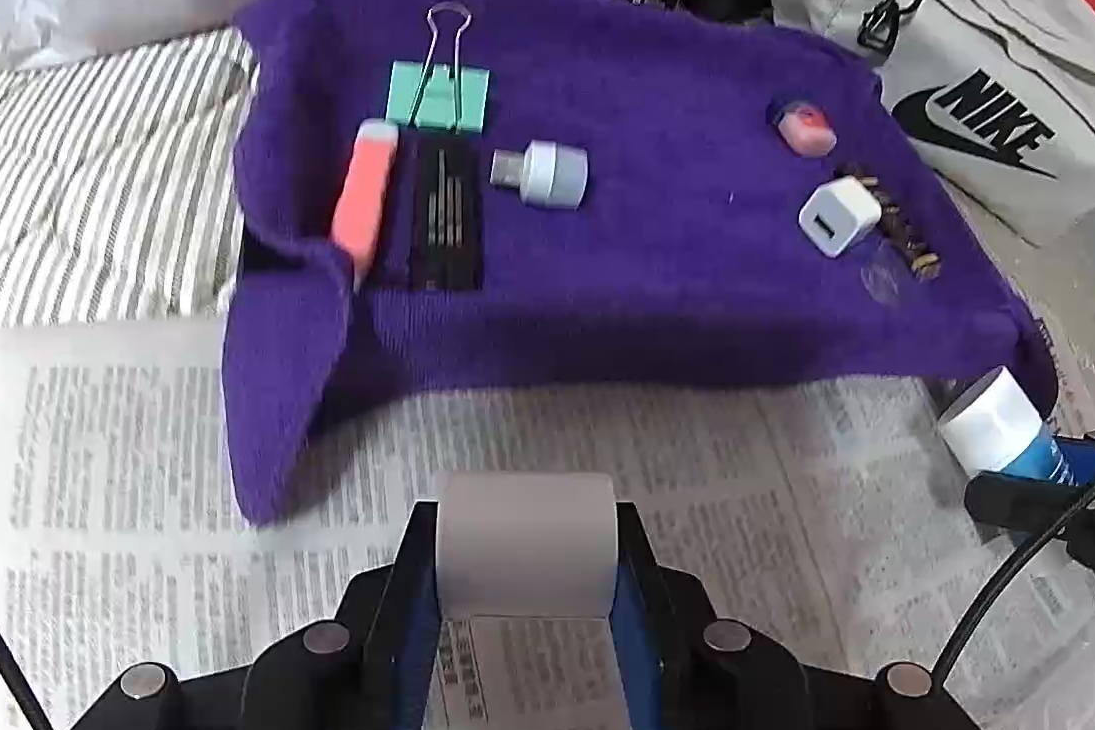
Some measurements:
Query: After releasing the white charger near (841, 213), which way in the camera image should the wrist move to get to the white paper roll, right or left?
Result: left
Query: Which side of the white charger, left or right as the camera sees it, would you poke so that it slides farther from the white paper roll?
Result: left
Query: Using a camera frame where z increases straight out from the lens, is the z value of the white charger smaller than that of the white paper roll?
Result: no
